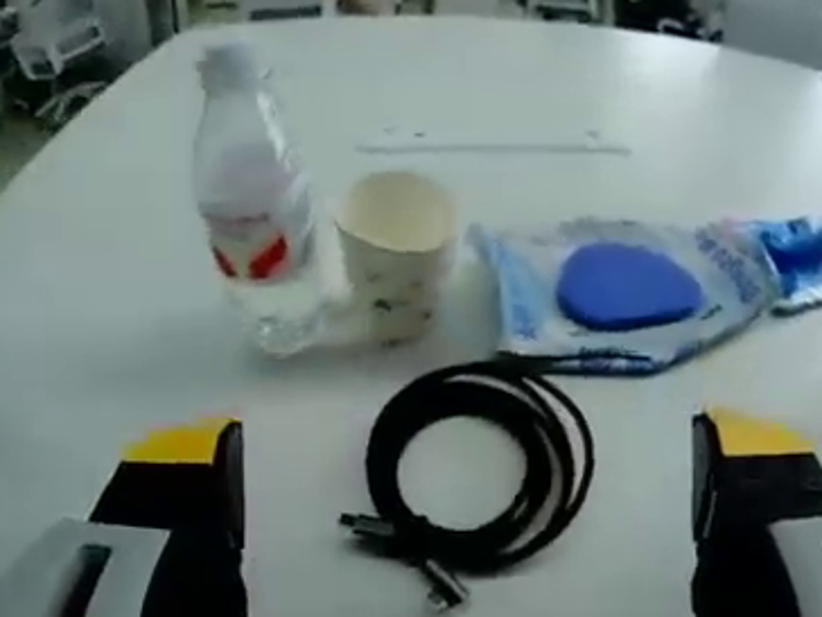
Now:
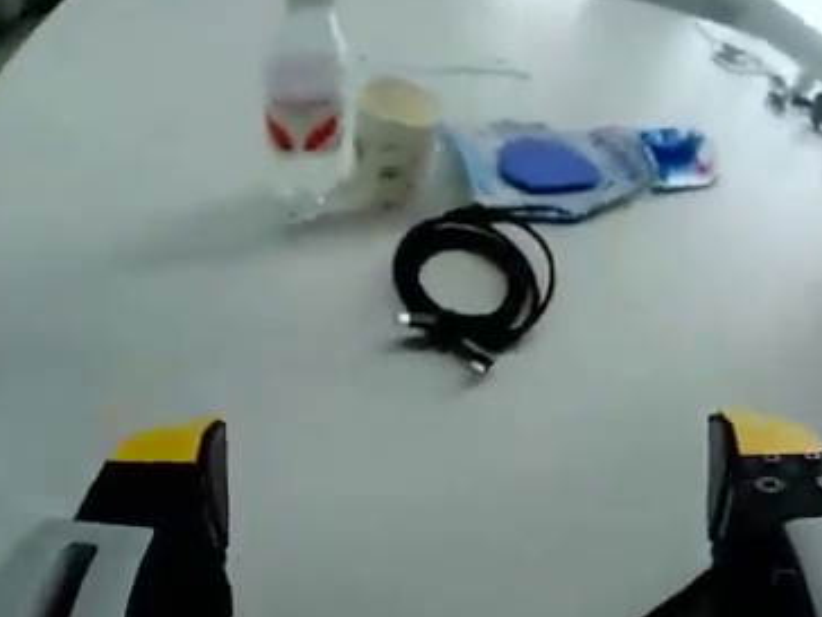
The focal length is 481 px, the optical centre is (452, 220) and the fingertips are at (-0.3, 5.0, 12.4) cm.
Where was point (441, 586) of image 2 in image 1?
out of view
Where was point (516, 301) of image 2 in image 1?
[531, 501]
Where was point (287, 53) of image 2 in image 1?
[217, 153]
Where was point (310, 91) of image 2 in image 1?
[244, 205]
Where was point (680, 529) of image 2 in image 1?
out of view
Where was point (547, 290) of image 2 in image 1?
[581, 484]
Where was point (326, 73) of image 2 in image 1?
[265, 180]
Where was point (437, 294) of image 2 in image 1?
[414, 492]
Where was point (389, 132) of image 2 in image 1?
[369, 255]
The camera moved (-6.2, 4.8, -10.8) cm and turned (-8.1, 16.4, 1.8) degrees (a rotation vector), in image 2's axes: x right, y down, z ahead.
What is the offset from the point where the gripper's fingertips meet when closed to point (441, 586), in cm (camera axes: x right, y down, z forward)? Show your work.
In image 1: out of view, so can't triangulate
Estimated depth ≈ 18.5 cm
Right of the camera ≈ -0.5 cm
Down from the camera ≈ 17.9 cm
Offset = (right, down, depth) - fingertips = (-0.5, 17.9, 18.5) - (-0.3, 5.0, 12.4) = (-0.2, 12.9, 6.1) cm
Between the fingers? no
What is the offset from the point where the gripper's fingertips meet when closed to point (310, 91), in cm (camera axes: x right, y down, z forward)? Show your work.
In image 1: (244, 205)
Lens distortion: small
Without the rotation = (244, 205) rotated by (8.1, -16.4, -1.8) degrees = (44, 136)
Shift in x = 44 - 310 = -266 px
Pixels from centre = 44 - 452 = -408 px
Depth = (focal length · move right - pixels from centre · move ahead) / shift = (481 · (-6.2) - (-408) · (-10.8)) / (-266) = (-2982.2 - 4406.4) / (-266) = -7388.6 / (-266) = 27.8 cm
Right of the camera ≈ -8.7 cm
Down from the camera ≈ -7.9 cm
Offset = (right, down, depth) - fingertips = (-8.7, -7.9, 27.8) - (-0.3, 5.0, 12.4) = (-8.4, -12.9, 15.4) cm
Between the fingers? no
